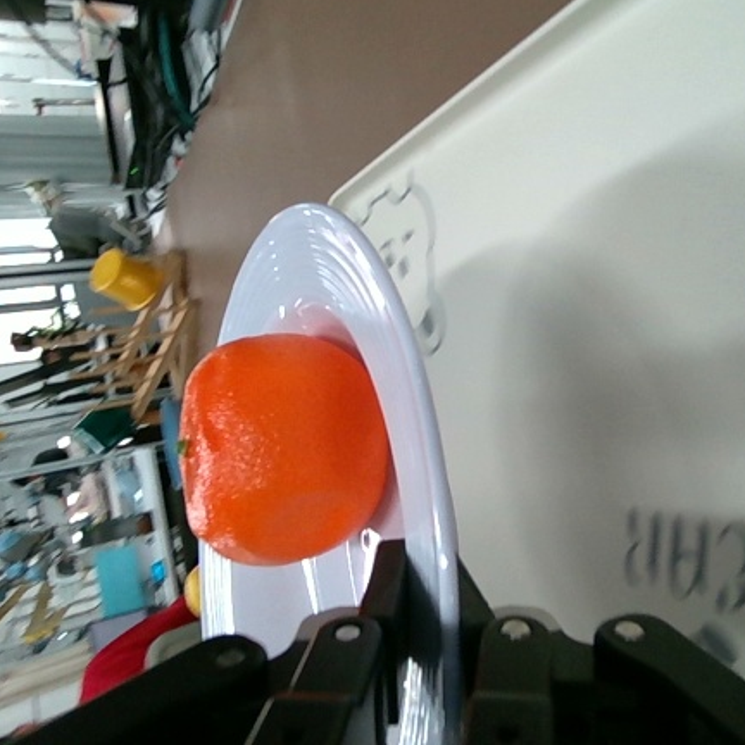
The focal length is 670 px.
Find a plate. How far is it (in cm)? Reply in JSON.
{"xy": [313, 278], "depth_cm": 19.6}
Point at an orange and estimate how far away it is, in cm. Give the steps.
Position in the image: (285, 450)
Edges: (285, 335), (285, 563)
Apparent span = 563 - 335 = 228 px
Physical span: about 6.4 cm
Depth = focal length * physical span / apparent span = 670 * 6.4 / 228 = 18.8 cm
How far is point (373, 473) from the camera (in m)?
0.185
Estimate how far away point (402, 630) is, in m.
0.136
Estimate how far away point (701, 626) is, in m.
0.228
